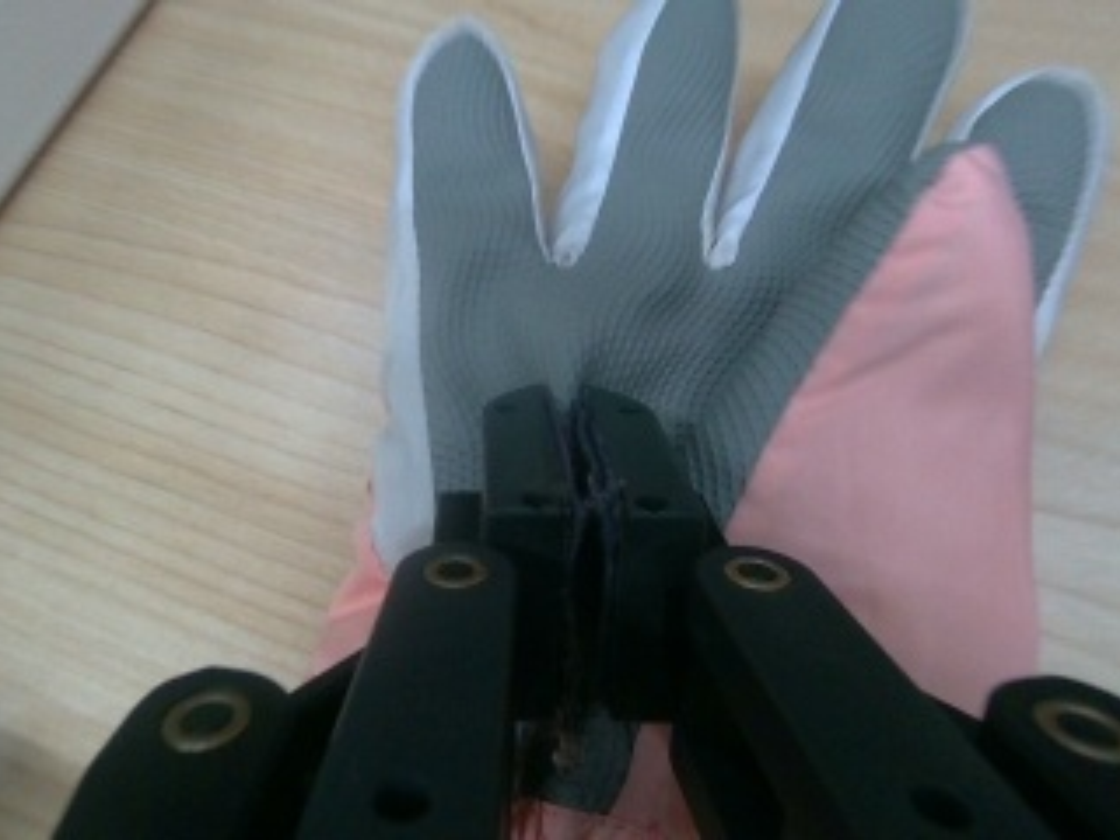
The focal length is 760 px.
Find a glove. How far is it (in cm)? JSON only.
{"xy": [803, 288], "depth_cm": 13.3}
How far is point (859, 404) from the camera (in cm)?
11.7
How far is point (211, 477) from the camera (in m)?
0.160
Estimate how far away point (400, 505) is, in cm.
10.6
